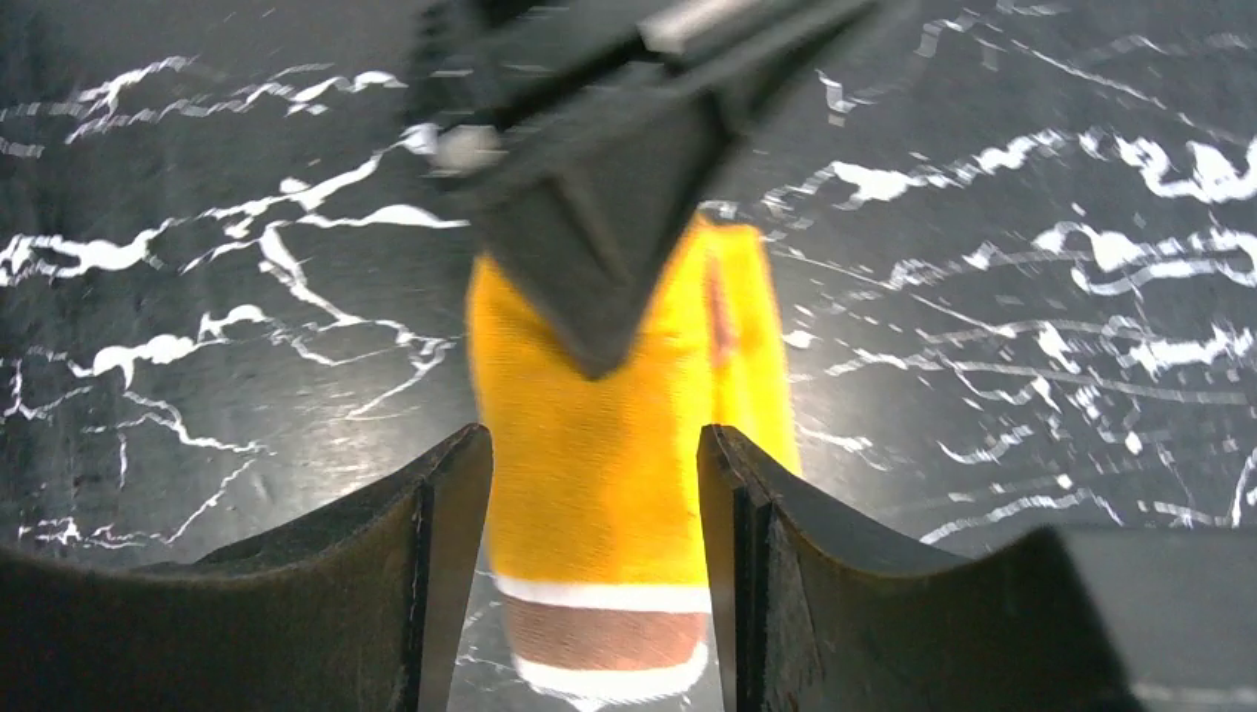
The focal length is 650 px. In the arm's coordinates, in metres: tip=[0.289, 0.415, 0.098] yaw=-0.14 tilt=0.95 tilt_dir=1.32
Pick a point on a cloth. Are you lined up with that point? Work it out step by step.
Cloth: at (595, 530)
Going straight down, the gripper lands at: (577, 430)
Error right in the image ≈ 0.005 m
Error up in the image ≈ -0.029 m
Image right, in the arm's axes = (cos(yaw), sin(yaw)) = (cos(-0.14), sin(-0.14)) = (0.990, -0.140)
Image up, in the arm's axes = (-sin(yaw), cos(yaw)) = (0.140, 0.990)
Move = error right × image right + error up × image up = 0.005 × (0.990, -0.140) + (-0.029) × (0.140, 0.990) = (0.001, -0.029) m
Goal = tip + move = (0.289, 0.415) + (0.001, -0.029) = (0.290, 0.386) m
Length of the move = √(0.001² + (-0.029)²) = 0.029 m
Lined up (within 0.02 m)? 0.029 ≥ 0.02, so no
